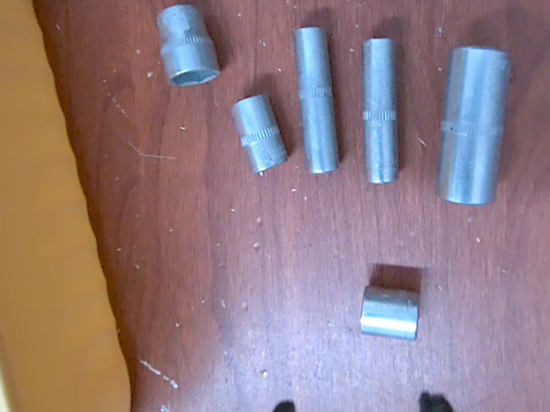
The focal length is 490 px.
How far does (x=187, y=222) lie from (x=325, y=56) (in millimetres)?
81

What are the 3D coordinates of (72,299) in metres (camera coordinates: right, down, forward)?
(-0.067, 0.029, 0.190)

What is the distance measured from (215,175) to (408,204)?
7.3 centimetres

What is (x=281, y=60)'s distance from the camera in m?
0.176

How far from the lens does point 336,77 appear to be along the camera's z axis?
0.557ft

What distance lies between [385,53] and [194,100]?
75 mm

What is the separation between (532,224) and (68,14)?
0.187m

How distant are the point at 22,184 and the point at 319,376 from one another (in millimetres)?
119

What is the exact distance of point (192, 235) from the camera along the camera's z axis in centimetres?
20.0

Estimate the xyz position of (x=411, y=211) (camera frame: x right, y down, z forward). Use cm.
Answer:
(4.9, 0.2, 16.9)

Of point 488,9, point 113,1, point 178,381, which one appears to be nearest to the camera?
point 488,9

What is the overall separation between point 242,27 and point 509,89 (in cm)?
9.7

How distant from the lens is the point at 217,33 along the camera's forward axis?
0.597ft

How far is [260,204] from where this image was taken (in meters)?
0.188

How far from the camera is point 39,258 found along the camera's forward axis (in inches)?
6.99

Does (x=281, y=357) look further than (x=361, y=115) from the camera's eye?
Yes

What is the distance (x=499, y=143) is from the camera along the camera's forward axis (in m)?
0.141

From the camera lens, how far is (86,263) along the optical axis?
203mm

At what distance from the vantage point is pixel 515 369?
0.546 ft

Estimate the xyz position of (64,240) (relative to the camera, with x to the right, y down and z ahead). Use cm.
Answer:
(-7.1, 1.0, 19.2)

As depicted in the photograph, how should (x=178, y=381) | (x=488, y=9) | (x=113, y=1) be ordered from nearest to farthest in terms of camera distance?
(x=488, y=9) < (x=113, y=1) < (x=178, y=381)

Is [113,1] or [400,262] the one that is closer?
[400,262]

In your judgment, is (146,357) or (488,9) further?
(146,357)
